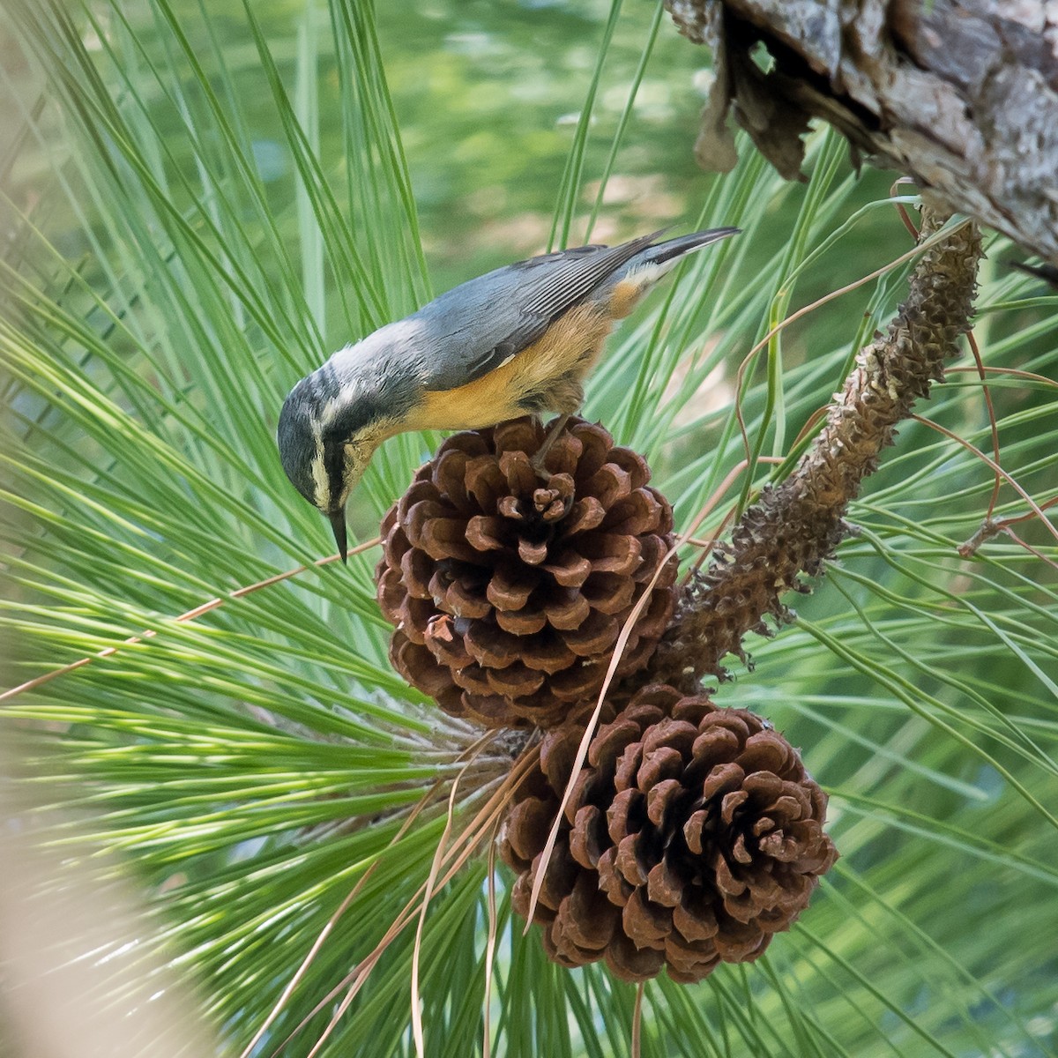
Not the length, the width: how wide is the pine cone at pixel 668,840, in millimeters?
About 63 millimeters.

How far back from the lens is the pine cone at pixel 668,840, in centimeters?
About 34.5 centimeters.

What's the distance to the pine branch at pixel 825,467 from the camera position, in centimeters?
About 34.6 centimeters.

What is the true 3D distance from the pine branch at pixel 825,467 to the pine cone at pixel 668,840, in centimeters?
About 8.1 centimeters.

